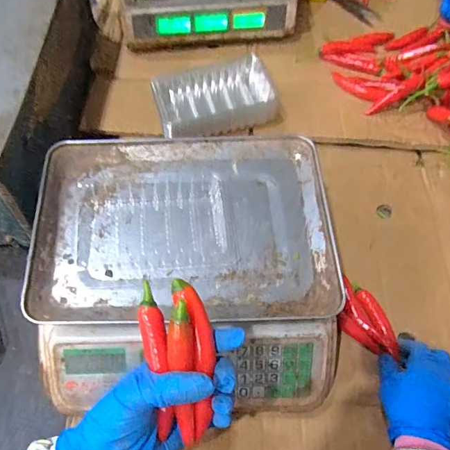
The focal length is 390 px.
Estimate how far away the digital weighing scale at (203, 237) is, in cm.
46.1
